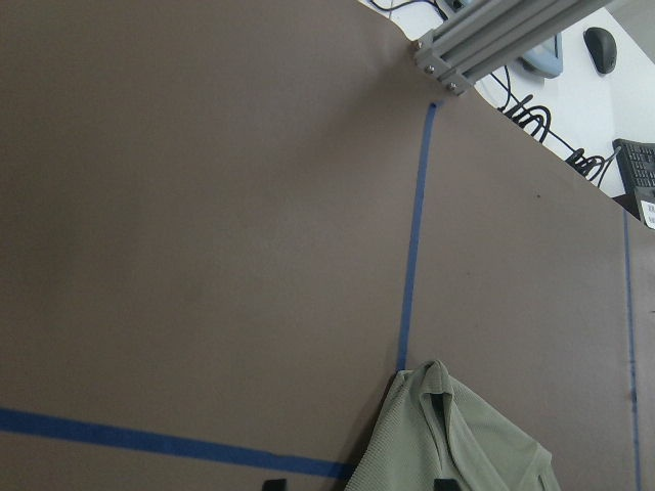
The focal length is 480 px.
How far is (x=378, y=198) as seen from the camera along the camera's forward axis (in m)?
0.398

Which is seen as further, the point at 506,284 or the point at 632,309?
the point at 632,309

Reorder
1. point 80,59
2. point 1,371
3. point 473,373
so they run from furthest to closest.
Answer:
point 473,373 > point 80,59 > point 1,371

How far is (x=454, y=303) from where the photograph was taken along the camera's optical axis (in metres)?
0.424

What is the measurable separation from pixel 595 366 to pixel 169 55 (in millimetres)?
544

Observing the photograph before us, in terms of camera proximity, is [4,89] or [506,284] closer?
[4,89]

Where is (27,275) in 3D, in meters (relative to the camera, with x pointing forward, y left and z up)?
(0.241, 0.153, -0.014)

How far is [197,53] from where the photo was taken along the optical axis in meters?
0.328

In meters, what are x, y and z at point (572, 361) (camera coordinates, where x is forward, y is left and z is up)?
(0.515, -0.265, -0.123)

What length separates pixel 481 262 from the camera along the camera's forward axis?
0.461m

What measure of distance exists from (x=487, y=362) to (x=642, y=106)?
1.021 meters

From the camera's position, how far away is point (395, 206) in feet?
1.338

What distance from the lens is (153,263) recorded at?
277 millimetres

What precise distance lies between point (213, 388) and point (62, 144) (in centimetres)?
16.2

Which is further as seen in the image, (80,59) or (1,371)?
(80,59)

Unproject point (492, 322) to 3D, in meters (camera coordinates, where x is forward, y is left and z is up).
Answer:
(0.450, -0.156, -0.070)

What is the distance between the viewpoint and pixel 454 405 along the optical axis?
0.391 m

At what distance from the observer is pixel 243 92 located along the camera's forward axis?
34.2cm

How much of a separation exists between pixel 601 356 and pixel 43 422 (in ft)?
1.867

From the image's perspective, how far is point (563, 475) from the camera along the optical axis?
468 millimetres

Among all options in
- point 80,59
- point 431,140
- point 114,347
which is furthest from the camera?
point 431,140

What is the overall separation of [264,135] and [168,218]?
9.9 centimetres

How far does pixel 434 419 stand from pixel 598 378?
0.937ft
